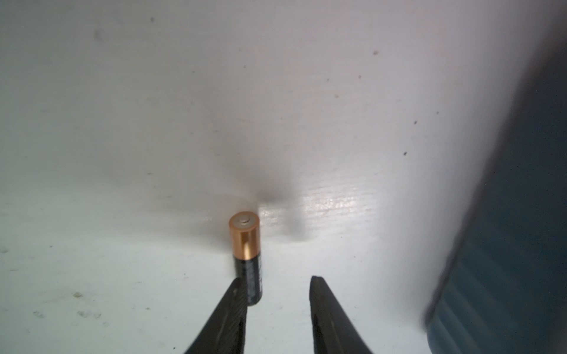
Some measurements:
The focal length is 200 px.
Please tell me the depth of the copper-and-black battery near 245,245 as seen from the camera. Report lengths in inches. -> 3.6 inches.
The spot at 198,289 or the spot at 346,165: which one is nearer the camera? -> The spot at 346,165.
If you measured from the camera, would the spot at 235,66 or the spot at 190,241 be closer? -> The spot at 235,66.
